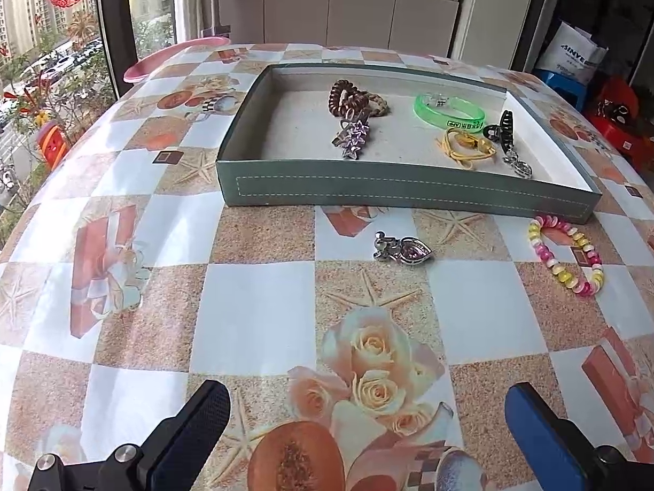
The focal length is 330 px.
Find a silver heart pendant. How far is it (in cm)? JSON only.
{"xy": [405, 250], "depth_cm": 18.8}
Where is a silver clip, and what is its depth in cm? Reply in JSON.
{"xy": [355, 136], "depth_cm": 24.4}
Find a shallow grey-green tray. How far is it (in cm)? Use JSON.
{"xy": [405, 186], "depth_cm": 20.1}
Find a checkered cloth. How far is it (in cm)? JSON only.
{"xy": [255, 308], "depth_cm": 16.2}
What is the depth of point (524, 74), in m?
0.525
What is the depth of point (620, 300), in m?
0.195
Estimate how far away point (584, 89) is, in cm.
122.3
